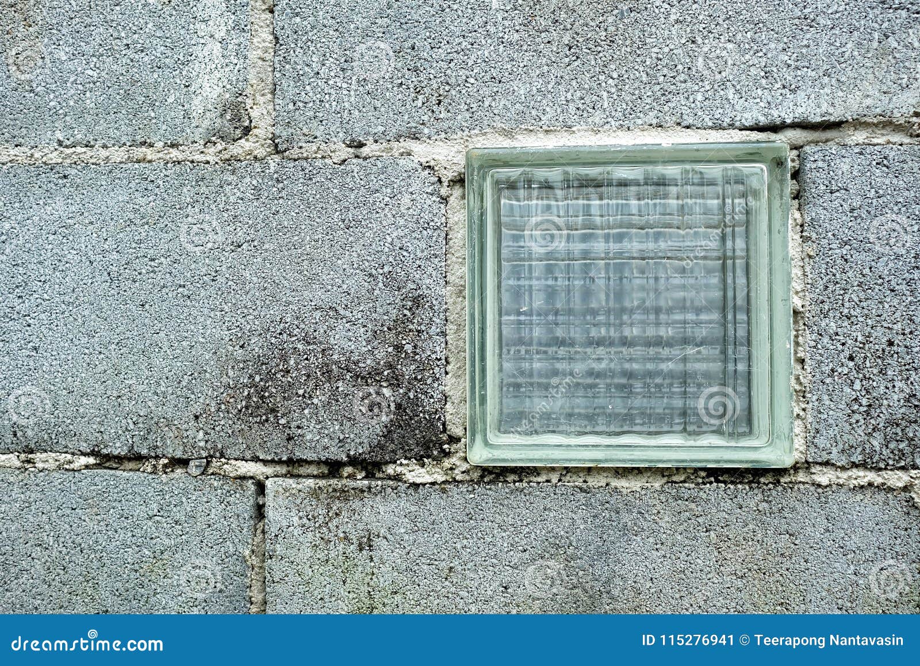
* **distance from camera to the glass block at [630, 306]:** 18.1 inches
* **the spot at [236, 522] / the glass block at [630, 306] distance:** 10.6 inches
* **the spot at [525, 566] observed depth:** 18.3 inches
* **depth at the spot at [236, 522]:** 18.6 inches
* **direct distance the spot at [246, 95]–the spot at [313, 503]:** 9.9 inches
